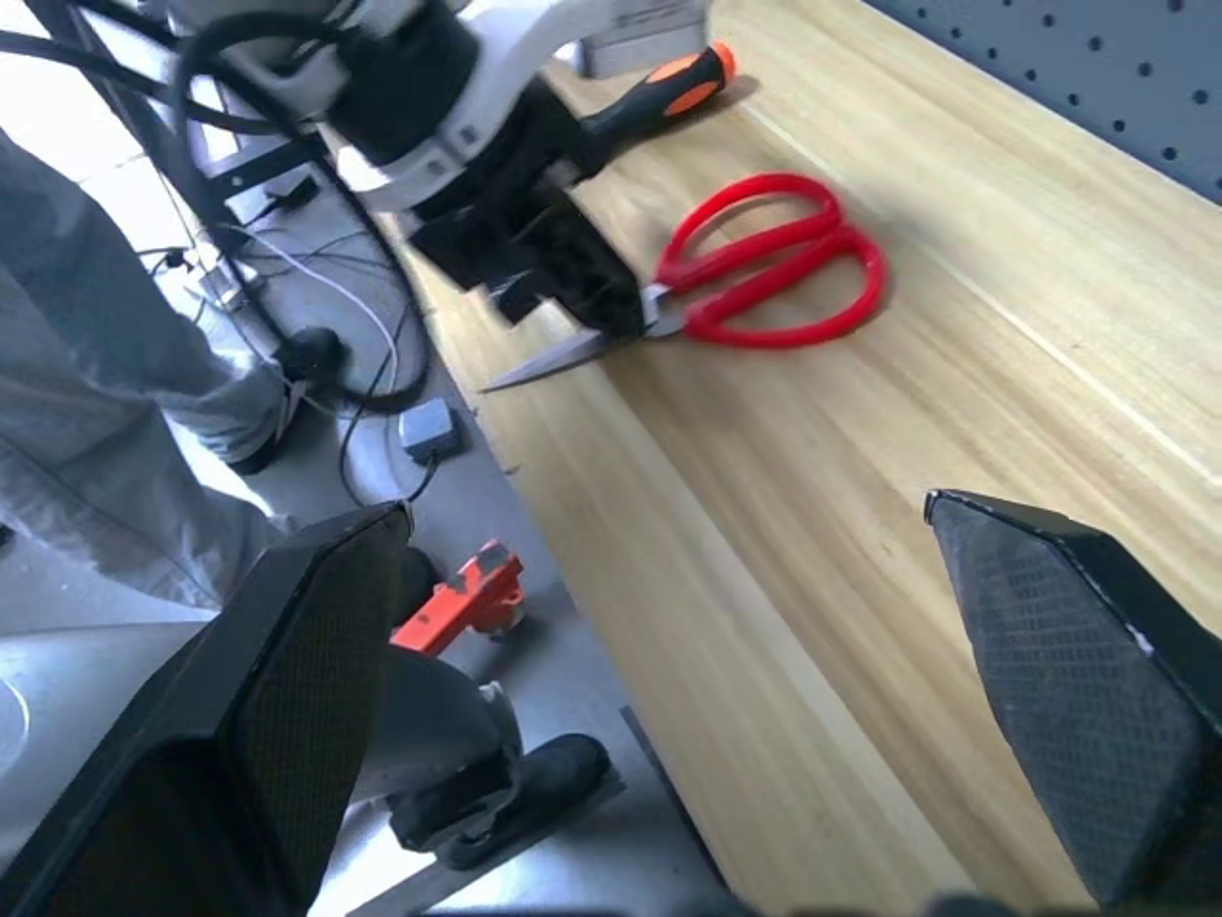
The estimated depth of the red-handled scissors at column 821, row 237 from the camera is 30.8 centimetres.
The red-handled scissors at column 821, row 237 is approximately 9.1 centimetres in width.
